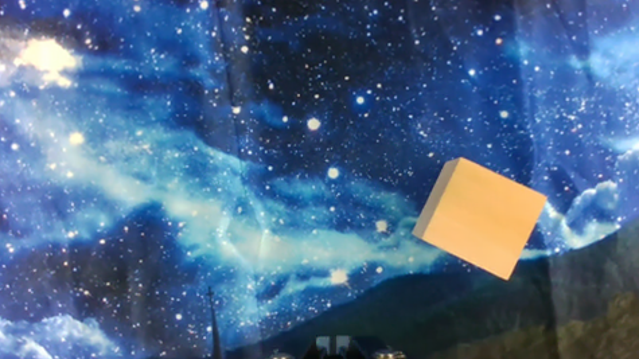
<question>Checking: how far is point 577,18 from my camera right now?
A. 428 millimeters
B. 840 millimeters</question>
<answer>A</answer>
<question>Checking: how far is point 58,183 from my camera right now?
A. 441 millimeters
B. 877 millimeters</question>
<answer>A</answer>
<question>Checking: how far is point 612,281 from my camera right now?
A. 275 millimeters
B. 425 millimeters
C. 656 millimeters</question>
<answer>B</answer>
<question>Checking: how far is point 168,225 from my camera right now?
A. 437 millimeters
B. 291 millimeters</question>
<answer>A</answer>
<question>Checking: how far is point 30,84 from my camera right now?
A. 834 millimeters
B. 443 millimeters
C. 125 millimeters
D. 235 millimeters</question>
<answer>B</answer>
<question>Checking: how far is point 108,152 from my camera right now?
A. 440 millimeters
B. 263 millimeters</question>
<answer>A</answer>
